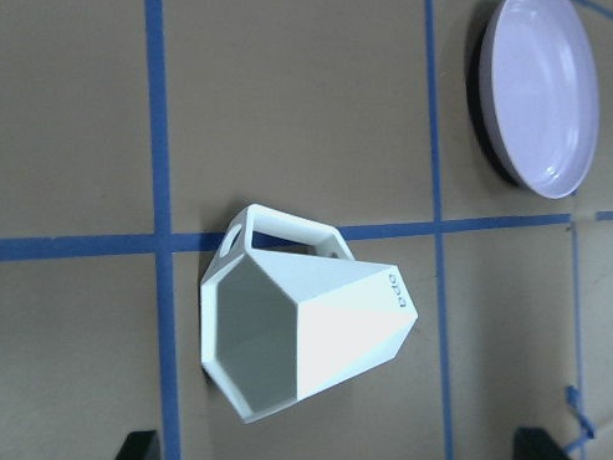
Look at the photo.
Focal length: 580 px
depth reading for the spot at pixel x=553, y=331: 0.561 metres.
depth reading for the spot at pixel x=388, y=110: 0.412 metres.
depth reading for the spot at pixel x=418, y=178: 0.433 metres.
